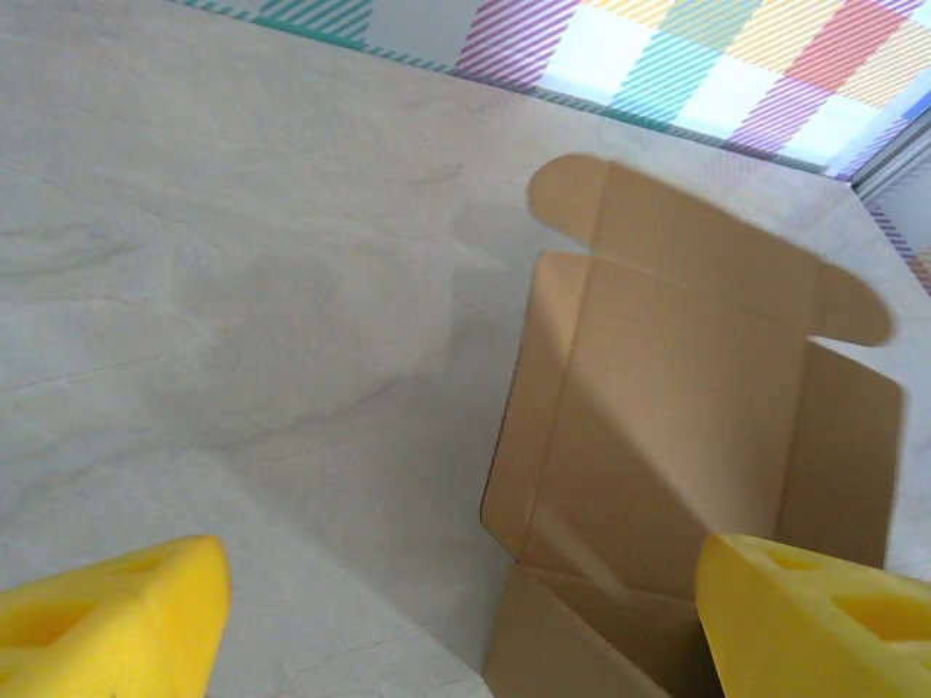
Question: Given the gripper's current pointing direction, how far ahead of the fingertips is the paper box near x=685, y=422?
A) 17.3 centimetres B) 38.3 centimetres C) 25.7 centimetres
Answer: A) 17.3 centimetres

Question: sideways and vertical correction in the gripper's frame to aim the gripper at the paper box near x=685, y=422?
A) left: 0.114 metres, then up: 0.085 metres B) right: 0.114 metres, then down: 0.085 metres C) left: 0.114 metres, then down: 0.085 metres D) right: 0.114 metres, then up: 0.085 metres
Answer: B) right: 0.114 metres, then down: 0.085 metres

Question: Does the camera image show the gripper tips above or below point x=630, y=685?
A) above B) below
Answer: A) above

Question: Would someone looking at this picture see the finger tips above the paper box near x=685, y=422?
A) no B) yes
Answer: A) no

